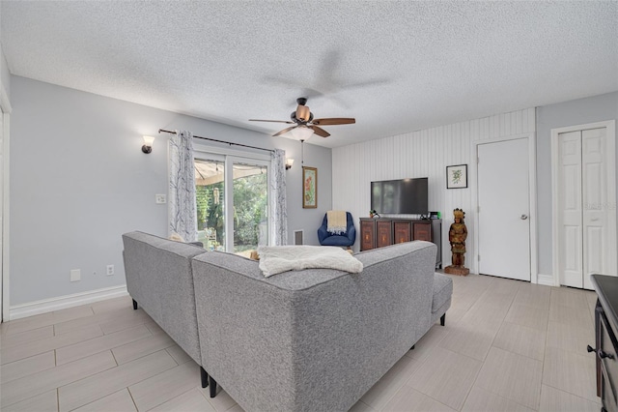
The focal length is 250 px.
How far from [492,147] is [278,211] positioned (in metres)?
3.60

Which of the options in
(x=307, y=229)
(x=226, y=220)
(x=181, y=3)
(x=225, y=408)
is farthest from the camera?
(x=307, y=229)

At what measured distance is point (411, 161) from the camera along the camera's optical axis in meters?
4.73

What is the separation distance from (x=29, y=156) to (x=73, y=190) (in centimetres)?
48

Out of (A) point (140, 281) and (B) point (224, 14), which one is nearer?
(B) point (224, 14)

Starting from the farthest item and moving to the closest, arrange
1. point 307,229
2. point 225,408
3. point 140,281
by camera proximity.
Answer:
point 307,229 → point 140,281 → point 225,408

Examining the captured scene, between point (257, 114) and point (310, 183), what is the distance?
2.10 m

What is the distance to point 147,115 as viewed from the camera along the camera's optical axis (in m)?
3.39

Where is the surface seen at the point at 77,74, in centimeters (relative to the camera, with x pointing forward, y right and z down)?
(259, -235, -133)

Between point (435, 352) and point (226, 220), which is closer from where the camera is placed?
point (435, 352)

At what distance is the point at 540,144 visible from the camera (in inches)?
138

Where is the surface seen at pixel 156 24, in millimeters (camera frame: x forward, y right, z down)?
(1890, -1129, -1344)

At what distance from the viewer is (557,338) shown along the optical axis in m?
2.06

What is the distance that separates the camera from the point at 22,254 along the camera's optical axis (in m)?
2.63

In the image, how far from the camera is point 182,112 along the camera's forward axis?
11.9ft

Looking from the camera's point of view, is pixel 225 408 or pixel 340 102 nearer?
pixel 225 408

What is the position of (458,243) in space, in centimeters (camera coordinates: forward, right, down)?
(394, 231, 57)

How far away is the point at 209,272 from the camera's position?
1.28 metres

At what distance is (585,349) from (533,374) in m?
0.65

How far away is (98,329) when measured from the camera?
229 cm

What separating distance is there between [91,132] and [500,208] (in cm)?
557

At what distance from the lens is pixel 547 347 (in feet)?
6.30

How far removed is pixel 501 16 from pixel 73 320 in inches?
176
